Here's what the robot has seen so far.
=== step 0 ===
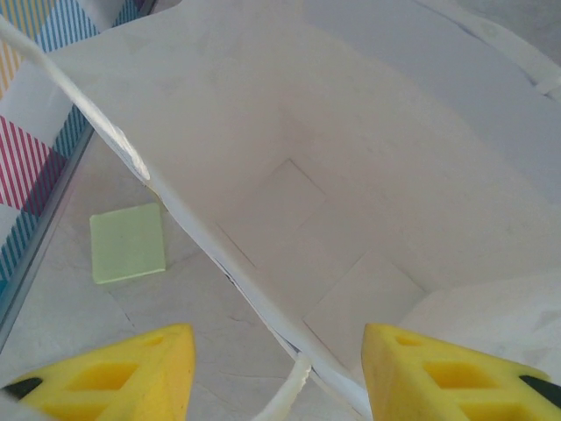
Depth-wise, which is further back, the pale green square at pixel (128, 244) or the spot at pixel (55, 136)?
spot at pixel (55, 136)

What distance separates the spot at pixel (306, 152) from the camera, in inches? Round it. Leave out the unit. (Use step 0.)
14

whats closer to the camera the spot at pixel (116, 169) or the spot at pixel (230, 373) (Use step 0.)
spot at pixel (230, 373)

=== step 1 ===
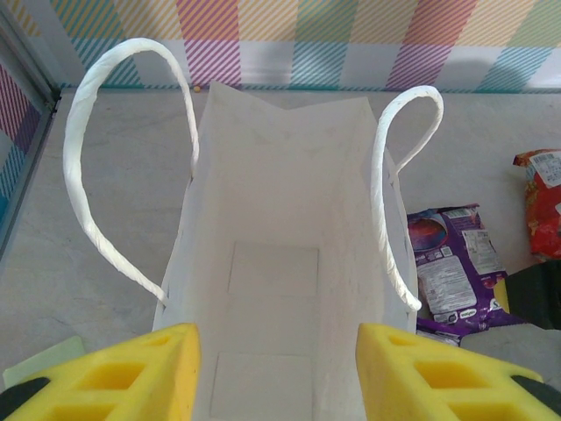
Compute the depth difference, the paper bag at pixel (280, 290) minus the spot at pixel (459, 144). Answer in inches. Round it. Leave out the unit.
-5

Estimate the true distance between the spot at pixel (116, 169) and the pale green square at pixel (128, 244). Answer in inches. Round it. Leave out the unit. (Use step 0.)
4

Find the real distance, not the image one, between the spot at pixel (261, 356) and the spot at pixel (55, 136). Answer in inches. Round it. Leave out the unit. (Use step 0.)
15

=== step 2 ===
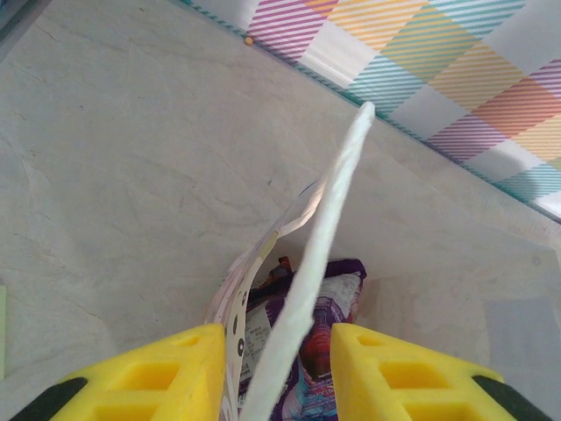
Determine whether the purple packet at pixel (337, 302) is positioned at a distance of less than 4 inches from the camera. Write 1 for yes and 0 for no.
0

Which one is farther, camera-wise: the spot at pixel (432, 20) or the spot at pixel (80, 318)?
spot at pixel (432, 20)

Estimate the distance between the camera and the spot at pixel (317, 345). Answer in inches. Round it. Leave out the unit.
9

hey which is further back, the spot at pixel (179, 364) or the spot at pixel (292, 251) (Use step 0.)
spot at pixel (292, 251)

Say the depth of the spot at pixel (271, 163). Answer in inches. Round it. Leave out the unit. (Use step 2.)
18

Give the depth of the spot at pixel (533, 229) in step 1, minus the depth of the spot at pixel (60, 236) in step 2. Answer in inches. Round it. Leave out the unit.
5

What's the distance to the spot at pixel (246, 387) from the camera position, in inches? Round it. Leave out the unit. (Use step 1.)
15

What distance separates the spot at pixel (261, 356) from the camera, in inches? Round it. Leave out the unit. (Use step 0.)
14

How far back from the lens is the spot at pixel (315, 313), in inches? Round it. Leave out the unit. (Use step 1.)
17

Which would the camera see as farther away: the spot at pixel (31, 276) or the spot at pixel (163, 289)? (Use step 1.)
spot at pixel (31, 276)

